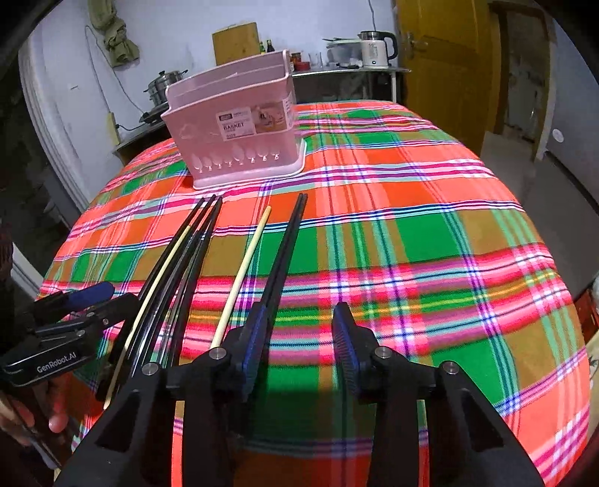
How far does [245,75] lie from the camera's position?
0.636 feet

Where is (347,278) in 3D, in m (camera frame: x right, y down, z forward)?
(0.033, 0.018, 0.149)

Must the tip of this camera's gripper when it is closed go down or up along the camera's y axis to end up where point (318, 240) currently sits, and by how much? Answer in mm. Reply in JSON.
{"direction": "up", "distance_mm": 45}

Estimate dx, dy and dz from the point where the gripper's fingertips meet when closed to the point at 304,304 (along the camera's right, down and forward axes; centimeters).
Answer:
(0.3, -0.3, 1.4)

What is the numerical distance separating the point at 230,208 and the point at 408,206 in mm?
167

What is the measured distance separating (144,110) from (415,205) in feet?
6.29

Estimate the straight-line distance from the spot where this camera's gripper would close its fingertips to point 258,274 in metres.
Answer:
0.05

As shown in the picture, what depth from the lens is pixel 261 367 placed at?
120 millimetres

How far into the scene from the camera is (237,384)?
0.07 metres

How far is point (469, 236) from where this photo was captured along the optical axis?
0.15 meters

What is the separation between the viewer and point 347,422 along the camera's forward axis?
3.54 inches

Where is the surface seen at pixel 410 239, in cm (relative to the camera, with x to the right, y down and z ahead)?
(8.4, -0.9, 15.8)

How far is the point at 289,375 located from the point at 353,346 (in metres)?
0.05

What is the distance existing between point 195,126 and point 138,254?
0.15 metres

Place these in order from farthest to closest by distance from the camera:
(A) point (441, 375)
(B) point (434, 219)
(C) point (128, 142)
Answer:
(C) point (128, 142), (B) point (434, 219), (A) point (441, 375)

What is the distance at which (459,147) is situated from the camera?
231mm

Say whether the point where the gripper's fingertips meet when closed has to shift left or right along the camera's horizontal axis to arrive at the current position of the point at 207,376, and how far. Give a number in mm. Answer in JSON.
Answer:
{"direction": "left", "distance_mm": 31}

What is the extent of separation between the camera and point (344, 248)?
165mm

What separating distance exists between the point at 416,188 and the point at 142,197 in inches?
14.10

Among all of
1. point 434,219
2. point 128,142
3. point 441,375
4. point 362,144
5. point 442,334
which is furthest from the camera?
point 128,142

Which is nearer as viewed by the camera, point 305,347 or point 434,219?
point 305,347

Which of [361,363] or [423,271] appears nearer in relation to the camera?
[361,363]

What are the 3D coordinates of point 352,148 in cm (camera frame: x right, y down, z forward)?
(6.8, -12.8, 26.2)

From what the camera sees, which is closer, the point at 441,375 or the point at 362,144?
the point at 441,375

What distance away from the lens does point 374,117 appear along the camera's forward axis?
325mm

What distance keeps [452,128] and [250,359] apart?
1.87m

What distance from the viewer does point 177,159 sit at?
1.133 ft
